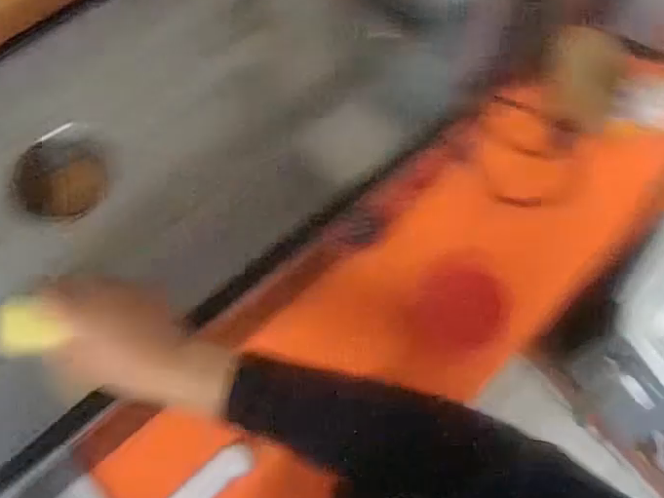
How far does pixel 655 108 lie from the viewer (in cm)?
84.3

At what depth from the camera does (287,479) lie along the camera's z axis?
0.582 metres

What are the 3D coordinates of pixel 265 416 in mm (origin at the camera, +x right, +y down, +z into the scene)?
(-45, 113, 392)

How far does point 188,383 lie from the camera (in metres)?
0.492

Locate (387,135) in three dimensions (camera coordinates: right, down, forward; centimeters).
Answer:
(6.6, -13.4, 69.5)

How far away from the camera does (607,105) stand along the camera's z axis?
0.821 meters

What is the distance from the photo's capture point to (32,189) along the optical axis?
0.562 metres

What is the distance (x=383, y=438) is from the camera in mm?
372

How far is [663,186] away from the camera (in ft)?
2.719

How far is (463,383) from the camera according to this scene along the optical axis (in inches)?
26.94

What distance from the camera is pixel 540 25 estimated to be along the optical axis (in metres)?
0.788
